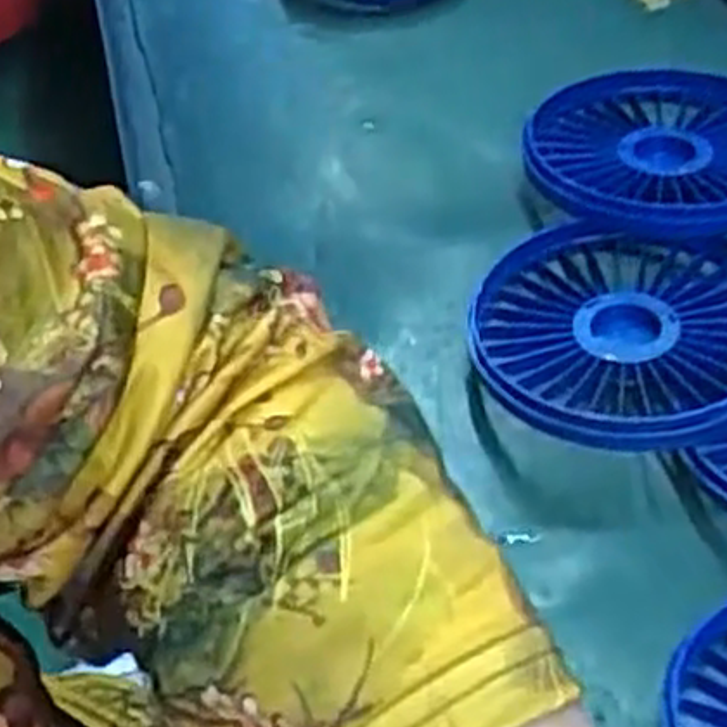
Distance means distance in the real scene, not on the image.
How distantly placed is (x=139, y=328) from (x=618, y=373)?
14.8 cm

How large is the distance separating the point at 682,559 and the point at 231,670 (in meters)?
0.137

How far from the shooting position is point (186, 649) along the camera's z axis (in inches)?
10.01

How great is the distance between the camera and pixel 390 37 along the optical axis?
1.472 feet

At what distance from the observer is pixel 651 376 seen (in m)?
0.336

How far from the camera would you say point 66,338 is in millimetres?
232

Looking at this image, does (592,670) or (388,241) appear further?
(388,241)

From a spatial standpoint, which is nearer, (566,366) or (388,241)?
(566,366)

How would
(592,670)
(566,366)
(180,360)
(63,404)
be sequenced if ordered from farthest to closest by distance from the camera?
(566,366), (592,670), (180,360), (63,404)

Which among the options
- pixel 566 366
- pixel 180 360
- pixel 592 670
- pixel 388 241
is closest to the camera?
pixel 180 360

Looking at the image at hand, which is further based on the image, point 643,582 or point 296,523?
point 643,582

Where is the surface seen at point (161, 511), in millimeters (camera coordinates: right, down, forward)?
(-44, 32, 256)

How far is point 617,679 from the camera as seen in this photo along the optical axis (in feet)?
0.998

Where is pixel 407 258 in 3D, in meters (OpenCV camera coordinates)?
(0.014, -0.034, 0.382)

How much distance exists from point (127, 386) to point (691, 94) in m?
0.251

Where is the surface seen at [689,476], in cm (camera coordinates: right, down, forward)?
(8.7, 3.0, 32.4)

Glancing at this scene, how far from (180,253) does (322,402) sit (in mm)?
50

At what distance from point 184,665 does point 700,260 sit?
0.201 meters

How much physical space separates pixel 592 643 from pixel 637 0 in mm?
261

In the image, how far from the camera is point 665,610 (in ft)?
1.034

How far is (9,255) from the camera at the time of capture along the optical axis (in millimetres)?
231

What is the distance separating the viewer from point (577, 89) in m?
0.410

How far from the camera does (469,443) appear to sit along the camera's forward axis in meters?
0.341
